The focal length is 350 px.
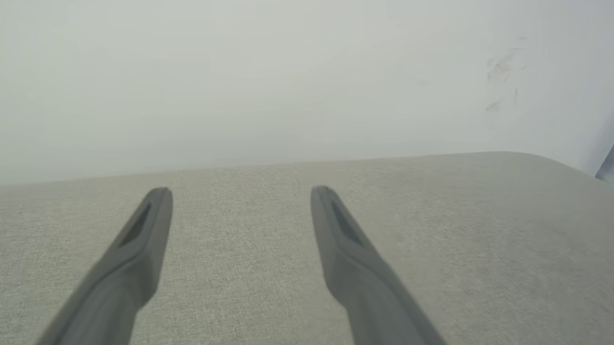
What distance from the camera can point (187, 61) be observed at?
0.528 m

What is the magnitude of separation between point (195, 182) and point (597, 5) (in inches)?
35.67

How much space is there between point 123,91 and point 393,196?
42.2 centimetres

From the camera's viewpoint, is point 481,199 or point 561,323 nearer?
point 561,323

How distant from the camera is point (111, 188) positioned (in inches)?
14.54

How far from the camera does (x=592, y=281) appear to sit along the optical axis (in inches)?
13.39

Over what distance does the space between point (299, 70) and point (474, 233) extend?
1.235ft

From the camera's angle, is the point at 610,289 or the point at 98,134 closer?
the point at 610,289

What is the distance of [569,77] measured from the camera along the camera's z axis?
871 mm

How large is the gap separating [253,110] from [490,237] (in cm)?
40.0

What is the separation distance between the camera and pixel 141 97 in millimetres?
526

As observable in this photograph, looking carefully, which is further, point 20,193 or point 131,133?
point 131,133

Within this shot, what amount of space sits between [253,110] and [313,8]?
0.190m

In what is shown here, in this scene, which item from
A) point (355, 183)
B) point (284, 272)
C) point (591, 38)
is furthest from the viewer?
point (591, 38)

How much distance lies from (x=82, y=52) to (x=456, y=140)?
75.0 cm

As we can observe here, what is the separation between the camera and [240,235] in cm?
31.6

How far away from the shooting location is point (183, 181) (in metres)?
0.400

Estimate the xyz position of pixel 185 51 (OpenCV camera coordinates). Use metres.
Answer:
(-0.187, -0.188, 0.520)

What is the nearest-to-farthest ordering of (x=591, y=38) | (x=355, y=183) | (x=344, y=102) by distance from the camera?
(x=355, y=183)
(x=344, y=102)
(x=591, y=38)

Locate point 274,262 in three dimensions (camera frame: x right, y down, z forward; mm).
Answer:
(-28, 74, 292)

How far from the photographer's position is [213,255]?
0.944 ft

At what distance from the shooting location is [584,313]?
0.304m

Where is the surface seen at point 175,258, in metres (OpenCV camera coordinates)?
(-0.108, 0.071, 0.277)
